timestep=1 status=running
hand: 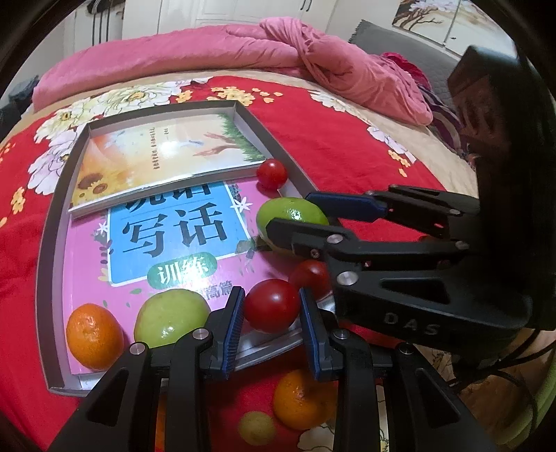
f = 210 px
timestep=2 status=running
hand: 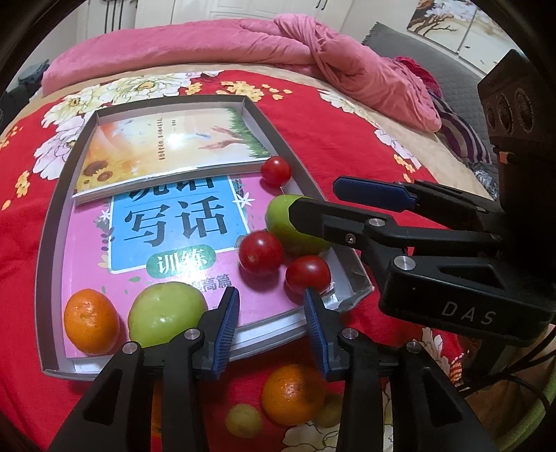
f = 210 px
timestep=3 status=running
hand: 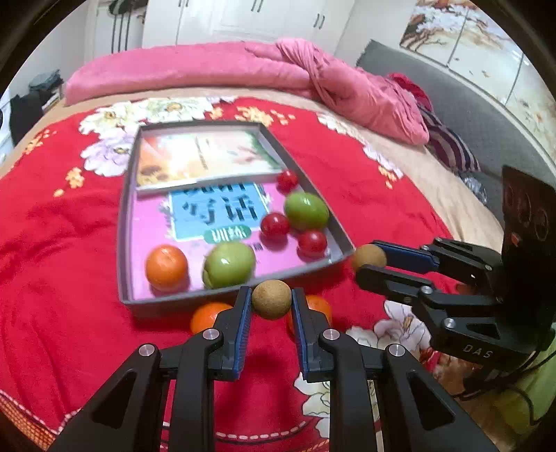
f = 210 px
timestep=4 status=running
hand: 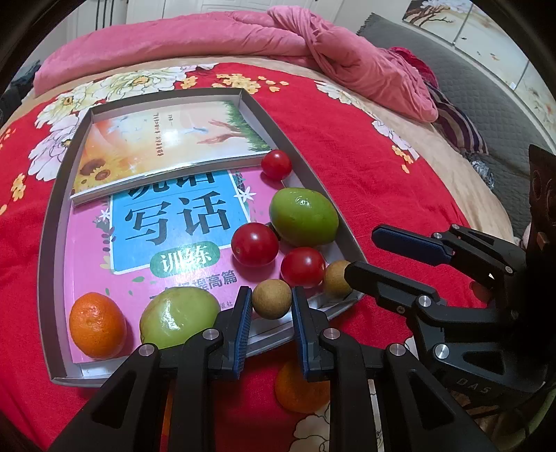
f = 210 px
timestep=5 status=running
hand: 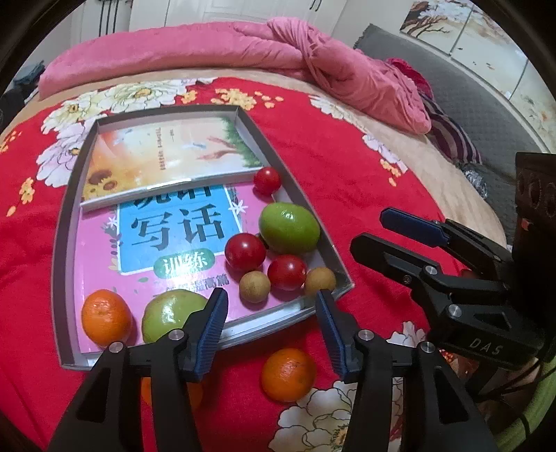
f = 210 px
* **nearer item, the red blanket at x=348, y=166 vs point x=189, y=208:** Point x=189, y=208
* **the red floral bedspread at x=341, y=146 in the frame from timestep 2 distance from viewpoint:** 27.8 cm
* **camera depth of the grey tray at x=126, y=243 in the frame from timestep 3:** 16.8 cm
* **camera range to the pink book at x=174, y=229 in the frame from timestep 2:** 15.1 cm
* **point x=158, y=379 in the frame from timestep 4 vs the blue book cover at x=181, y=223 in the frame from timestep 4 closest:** Point x=158, y=379 in the frame from timestep 4
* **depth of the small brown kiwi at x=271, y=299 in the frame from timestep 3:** 10.5 cm
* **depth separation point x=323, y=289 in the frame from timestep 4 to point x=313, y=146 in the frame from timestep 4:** 9.7 cm
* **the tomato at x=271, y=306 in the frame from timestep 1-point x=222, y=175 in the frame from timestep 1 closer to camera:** The tomato at x=271, y=306 in the frame from timestep 1
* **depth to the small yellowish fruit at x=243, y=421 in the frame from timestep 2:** 9.0 cm
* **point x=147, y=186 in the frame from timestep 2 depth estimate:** 16.2 cm
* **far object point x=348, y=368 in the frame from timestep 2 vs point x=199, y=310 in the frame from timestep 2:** Point x=199, y=310 in the frame from timestep 2
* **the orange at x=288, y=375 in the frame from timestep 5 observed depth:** 12.1 cm
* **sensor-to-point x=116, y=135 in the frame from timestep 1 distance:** 19.3 cm
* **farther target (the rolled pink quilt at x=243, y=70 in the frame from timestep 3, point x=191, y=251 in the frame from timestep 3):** The rolled pink quilt at x=243, y=70 in the frame from timestep 3
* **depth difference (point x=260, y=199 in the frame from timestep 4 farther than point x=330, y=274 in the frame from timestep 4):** 4.8 cm
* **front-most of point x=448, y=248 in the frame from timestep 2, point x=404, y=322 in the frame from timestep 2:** Point x=448, y=248 in the frame from timestep 2
